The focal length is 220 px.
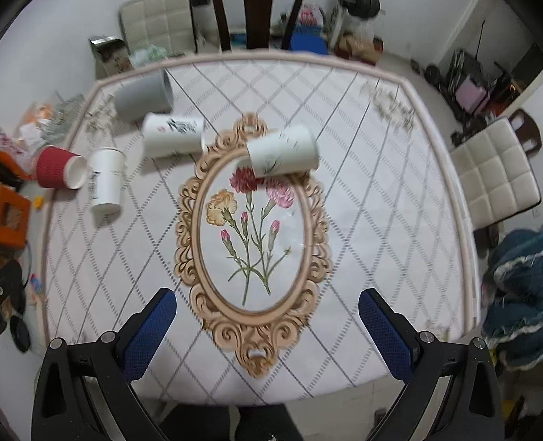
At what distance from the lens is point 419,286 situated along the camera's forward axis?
29.7cm

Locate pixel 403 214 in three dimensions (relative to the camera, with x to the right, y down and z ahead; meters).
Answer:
(0.229, -0.011, 0.332)

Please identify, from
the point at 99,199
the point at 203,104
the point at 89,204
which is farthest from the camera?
the point at 203,104

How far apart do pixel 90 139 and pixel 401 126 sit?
69.3 centimetres

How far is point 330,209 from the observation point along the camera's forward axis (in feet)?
1.05

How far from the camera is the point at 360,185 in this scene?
33.9 cm

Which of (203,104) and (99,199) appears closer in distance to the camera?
(99,199)

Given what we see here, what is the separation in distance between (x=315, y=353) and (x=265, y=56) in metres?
0.61

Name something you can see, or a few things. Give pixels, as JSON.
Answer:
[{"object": "white padded chair", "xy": [496, 182]}]

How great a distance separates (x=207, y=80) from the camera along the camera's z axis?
0.39 meters

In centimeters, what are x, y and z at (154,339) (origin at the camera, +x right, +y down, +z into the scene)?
(-5.4, 5.5, 8.0)

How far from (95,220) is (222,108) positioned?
304 millimetres

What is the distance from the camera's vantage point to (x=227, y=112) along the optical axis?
359 millimetres

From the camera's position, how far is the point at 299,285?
28.4 cm

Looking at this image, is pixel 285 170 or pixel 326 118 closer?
pixel 285 170

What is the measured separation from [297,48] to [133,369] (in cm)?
174.3

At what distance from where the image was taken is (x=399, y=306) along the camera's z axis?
0.28 m

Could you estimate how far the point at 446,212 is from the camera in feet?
1.14
